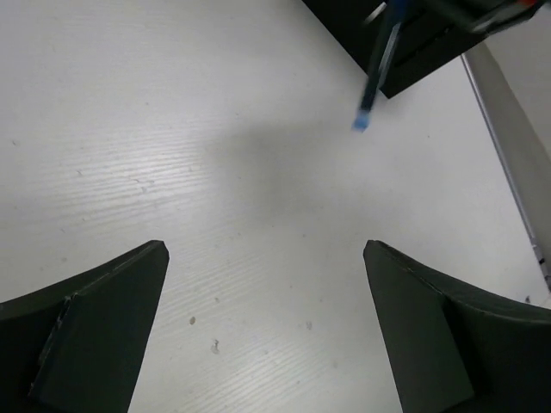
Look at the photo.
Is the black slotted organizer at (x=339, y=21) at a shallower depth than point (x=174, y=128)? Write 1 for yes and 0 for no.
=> 0
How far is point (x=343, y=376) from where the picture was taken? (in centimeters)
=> Approx. 31.4 centimeters
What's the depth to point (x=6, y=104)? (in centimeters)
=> Approx. 22.5 centimeters
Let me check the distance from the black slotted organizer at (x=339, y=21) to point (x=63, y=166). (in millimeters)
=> Approx. 339 millimeters
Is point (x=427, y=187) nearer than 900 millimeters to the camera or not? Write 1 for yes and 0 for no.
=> 1
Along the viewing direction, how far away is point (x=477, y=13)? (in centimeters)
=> Approx. 20.8 centimeters
